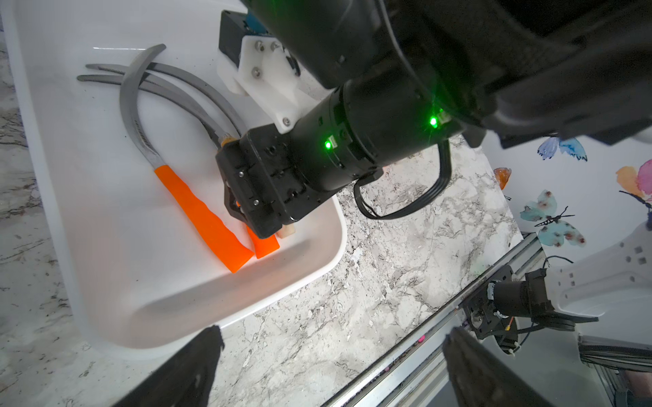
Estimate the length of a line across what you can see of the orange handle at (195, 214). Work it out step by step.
Physical size ≈ 14.7 cm
Endpoints: (154, 171), (243, 264)
Size in pixels = √((243 - 154)² + (264 - 171)²) = 129 px
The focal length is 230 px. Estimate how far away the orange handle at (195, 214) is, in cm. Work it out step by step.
Distance = focal length · physical size / size in pixels = 230 · 14.7 / 129 = 26.2 cm
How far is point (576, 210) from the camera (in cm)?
57.9
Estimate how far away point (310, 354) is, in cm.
29.9
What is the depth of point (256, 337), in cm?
27.6
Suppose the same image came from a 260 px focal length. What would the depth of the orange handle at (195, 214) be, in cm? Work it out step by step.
Distance = focal length · physical size / size in pixels = 260 · 14.7 / 129 = 29.6 cm
